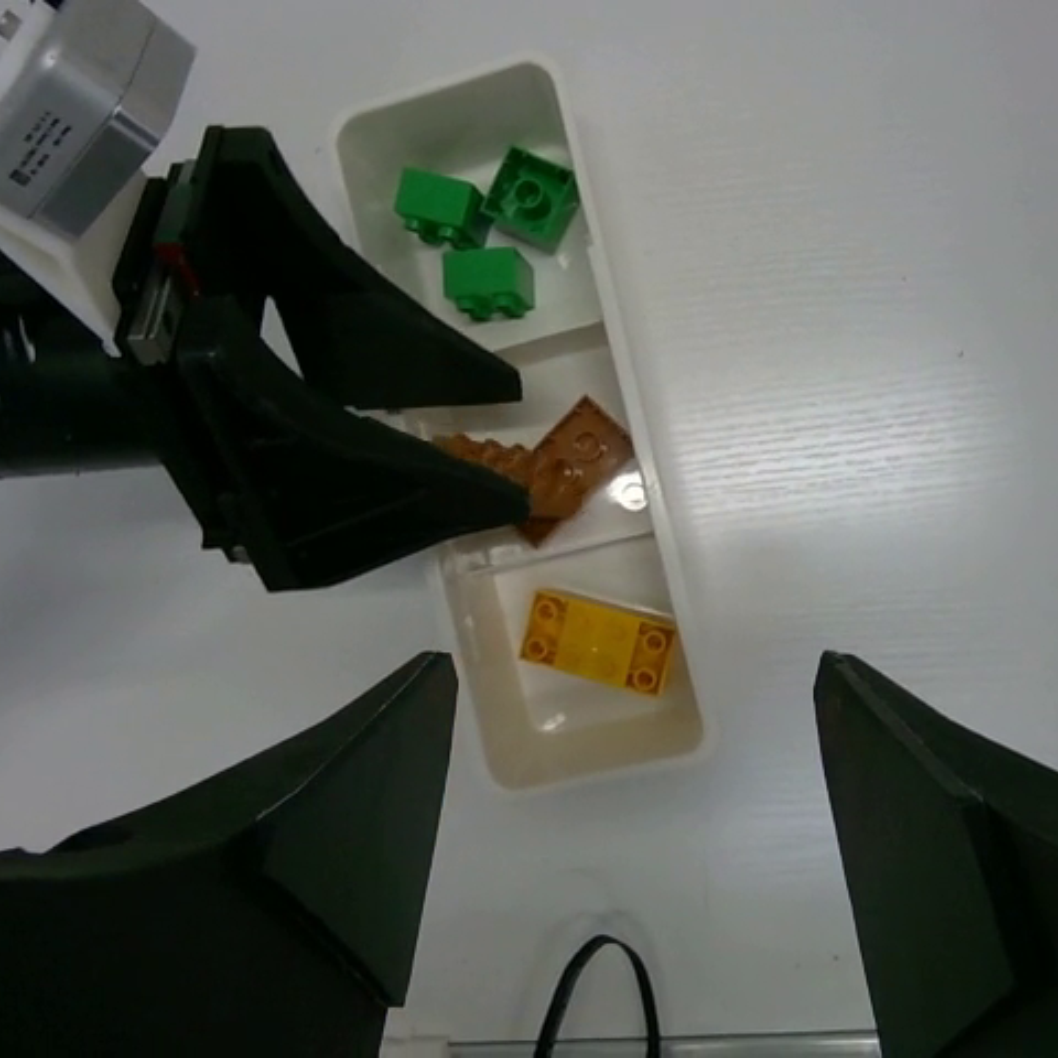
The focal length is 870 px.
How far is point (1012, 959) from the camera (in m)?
0.071
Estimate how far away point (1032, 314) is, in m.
0.368
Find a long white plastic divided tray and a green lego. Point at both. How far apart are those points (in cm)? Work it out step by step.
Long white plastic divided tray: at (554, 728), depth ≈ 39.1 cm
Green lego: at (530, 203), depth ≈ 37.7 cm
Offset across the image ≈ 23.2 cm
Depth offset = 39.1 − 37.7 = 1.4 cm
Total distance = √(offset across the image² + depth offset²) = √(23.2² + 1.4²) = 23.2 cm
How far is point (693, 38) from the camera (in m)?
0.382
